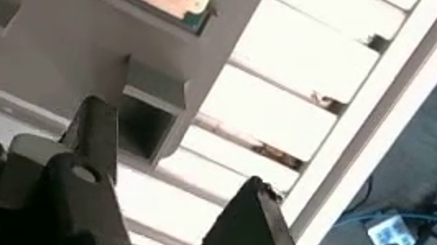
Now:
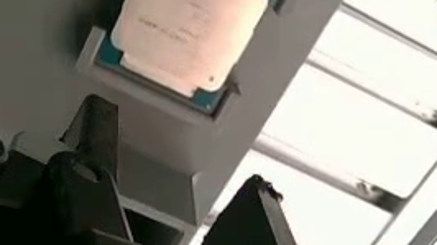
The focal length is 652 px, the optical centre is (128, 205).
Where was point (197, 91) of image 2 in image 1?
[187, 14]
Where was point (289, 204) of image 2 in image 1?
[258, 109]
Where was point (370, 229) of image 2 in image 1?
[321, 130]
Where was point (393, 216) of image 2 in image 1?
[337, 118]
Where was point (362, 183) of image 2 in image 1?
[314, 94]
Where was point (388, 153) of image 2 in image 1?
[331, 67]
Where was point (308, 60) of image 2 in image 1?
out of view
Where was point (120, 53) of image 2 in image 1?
out of view
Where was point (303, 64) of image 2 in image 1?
out of view
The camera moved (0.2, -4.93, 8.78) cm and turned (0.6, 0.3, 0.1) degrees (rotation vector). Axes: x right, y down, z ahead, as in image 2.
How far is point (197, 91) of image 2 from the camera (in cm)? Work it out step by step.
Same point in image 1: (187, 14)
Lens distortion: small
Without the rotation = (187, 14) rotated by (-0.6, -0.3, -0.1) degrees = (183, 21)
Parallax in y = 21 - 91 = -70 px
Pixels from centre = 21 - 205 = -184 px
Depth = (focal length * move down - pixels from centre * move ahead) / parallax = (652 * (-4.93) - (-184) * 8.78) / (-70) = (-3214.36 - (-1615.52)) / (-70) = -1598.84 / (-70) = 22.8 cm
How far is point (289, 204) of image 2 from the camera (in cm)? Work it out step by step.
Same point in image 1: (258, 109)
Lens distortion: small
Without the rotation = (258, 109) rotated by (-0.6, -0.3, -0.1) degrees = (254, 116)
Parallax in y = 116 - 204 = -88 px
Pixels from centre = 116 - 205 = -89 px
Depth = (focal length * move down - pixels from centre * move ahead) / parallax = (652 * (-4.93) - (-89) * 8.78) / (-88) = (-3214.36 - (-781.42)) / (-88) = -2432.94 / (-88) = 27.6 cm
